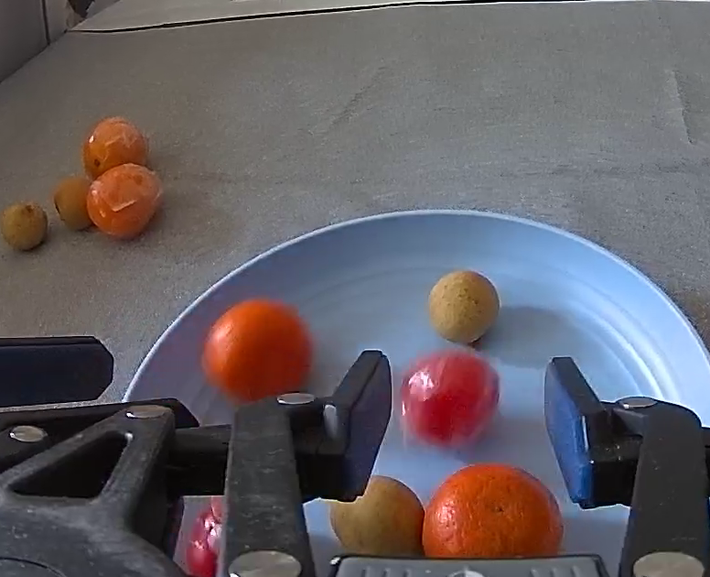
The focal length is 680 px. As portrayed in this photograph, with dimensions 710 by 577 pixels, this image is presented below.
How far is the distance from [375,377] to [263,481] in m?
0.052

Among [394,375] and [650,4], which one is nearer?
[394,375]

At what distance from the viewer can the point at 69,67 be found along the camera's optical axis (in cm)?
51.5

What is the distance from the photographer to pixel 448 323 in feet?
0.806

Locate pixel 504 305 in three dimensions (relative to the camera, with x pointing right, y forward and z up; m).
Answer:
(0.057, 0.259, -0.007)

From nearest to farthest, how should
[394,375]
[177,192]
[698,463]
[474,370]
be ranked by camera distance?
[698,463], [474,370], [394,375], [177,192]

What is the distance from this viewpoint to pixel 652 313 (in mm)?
220

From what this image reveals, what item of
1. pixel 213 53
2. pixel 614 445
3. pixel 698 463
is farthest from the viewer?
pixel 213 53

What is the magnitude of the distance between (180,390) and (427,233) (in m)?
0.114

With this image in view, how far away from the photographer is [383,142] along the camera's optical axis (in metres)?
0.366

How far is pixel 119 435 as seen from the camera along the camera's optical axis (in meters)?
0.091

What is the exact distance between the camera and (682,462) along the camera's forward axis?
76mm

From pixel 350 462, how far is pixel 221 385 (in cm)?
11.2

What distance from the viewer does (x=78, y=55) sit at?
1.729 feet

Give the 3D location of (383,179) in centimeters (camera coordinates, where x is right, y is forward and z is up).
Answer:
(1.4, 34.3, 5.5)

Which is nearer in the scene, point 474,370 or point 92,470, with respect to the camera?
point 92,470

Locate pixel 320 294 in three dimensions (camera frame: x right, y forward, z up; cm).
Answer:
(-1.4, 27.5, -0.2)

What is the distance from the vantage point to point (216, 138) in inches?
15.74

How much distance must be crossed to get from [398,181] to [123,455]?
0.271 m

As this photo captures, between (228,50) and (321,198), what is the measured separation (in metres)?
0.204

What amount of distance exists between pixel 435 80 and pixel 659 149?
0.477 ft

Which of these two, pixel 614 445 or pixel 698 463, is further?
pixel 614 445

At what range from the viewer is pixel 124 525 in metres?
0.066
